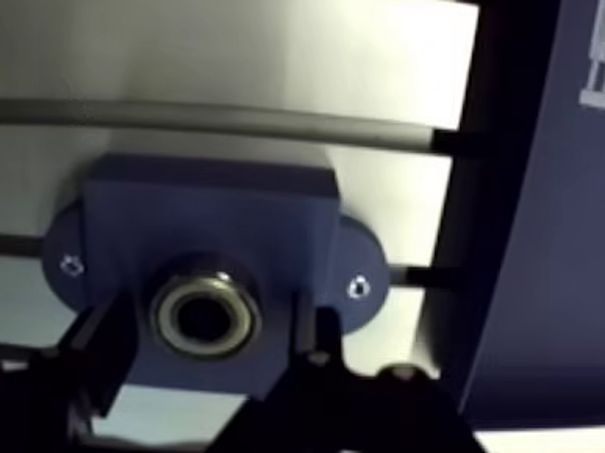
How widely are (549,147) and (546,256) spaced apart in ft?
0.135

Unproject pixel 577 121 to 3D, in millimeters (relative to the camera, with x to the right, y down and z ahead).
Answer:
(89, -35, 177)

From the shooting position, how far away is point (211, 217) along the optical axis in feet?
0.556

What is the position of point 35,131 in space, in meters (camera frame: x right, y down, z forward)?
(-0.087, -0.031, 0.181)

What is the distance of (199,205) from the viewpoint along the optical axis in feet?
0.551

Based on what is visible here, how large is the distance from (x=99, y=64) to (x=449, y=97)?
108 millimetres

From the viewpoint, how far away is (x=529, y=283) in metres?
0.204

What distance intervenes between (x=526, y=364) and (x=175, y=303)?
0.138 m

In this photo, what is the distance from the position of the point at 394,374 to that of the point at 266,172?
0.080 meters

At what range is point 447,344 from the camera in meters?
0.213

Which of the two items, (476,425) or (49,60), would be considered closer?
(49,60)

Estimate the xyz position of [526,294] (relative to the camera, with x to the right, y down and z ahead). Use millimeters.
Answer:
(81, 24, 206)

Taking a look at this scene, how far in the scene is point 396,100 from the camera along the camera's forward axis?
0.591 ft

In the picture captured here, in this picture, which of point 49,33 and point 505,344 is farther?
point 505,344

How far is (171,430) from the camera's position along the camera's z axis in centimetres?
23.7

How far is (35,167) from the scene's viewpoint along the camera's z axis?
186mm

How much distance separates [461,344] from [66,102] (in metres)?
0.156

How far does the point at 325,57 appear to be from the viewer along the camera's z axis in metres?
0.174

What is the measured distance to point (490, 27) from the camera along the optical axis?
0.172 meters

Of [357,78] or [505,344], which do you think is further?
[505,344]

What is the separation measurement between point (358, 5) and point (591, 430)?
8.53 inches
